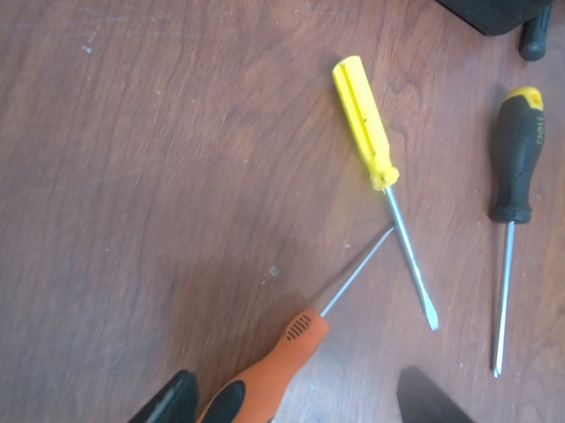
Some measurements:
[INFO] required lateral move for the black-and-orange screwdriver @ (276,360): left
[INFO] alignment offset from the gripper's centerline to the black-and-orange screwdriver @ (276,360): left by 0.01 m and down by 0.02 m
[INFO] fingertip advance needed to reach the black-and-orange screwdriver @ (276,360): 0.02 m
